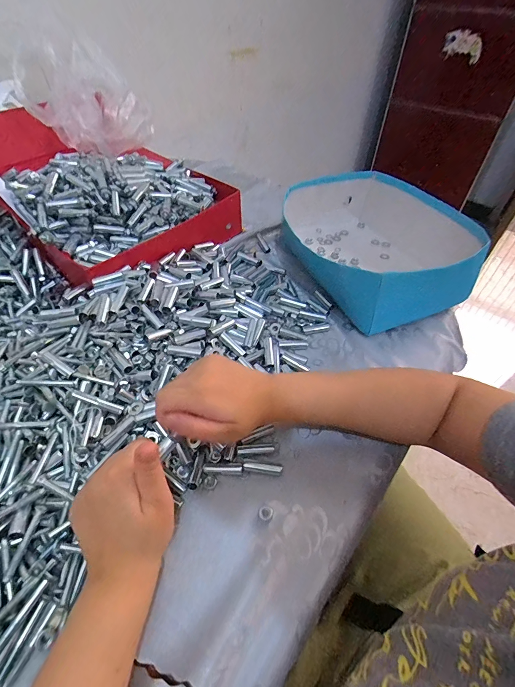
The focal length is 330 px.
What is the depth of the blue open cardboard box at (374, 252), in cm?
54.1
